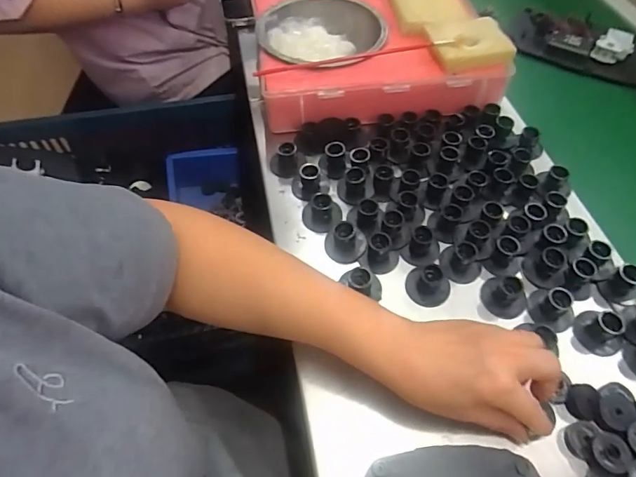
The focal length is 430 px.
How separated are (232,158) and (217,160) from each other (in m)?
0.028

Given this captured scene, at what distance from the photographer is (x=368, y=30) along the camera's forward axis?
56.8 centimetres

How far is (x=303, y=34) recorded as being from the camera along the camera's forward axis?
0.552 metres

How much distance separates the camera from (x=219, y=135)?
2.694ft

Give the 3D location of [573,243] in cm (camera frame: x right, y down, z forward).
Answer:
(25.8, 0.4, 41.3)

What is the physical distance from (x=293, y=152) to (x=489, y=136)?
22.9cm

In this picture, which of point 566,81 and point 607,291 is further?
point 566,81

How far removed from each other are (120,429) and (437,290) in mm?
277

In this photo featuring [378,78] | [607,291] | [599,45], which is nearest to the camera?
[607,291]

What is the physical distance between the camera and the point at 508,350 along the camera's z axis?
0.299 m

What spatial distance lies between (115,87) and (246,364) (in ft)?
1.824

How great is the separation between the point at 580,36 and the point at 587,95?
0.270ft

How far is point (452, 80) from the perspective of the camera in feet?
1.589

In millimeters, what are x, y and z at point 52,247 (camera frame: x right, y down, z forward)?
(-142, 5, 243)

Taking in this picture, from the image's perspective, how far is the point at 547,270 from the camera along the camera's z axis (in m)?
0.405

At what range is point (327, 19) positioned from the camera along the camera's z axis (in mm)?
572

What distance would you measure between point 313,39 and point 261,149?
0.155m

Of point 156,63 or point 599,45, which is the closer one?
point 599,45

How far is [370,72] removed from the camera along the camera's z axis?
1.575 feet

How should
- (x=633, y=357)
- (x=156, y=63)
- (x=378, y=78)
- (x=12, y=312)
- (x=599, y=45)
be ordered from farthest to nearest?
(x=156, y=63)
(x=599, y=45)
(x=378, y=78)
(x=633, y=357)
(x=12, y=312)

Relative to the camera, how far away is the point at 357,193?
465 millimetres

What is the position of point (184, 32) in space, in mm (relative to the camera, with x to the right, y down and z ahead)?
(-233, -365, 764)

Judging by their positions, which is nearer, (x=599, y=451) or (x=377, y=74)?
(x=599, y=451)
